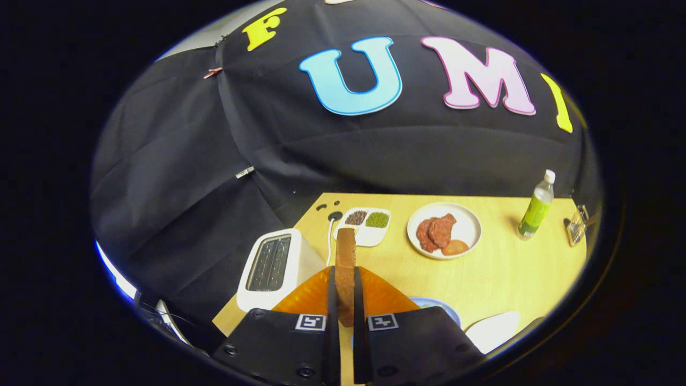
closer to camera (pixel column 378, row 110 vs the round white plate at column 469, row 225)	The round white plate at column 469, row 225
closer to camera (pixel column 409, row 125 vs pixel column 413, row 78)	Pixel column 413, row 78
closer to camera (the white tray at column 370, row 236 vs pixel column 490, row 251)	Pixel column 490, row 251
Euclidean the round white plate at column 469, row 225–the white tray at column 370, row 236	28.7 centimeters
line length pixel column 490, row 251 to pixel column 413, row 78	58.1 centimeters
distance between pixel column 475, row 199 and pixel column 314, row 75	74.5 centimeters
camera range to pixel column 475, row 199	48.7 centimeters
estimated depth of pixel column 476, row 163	46.1 centimeters
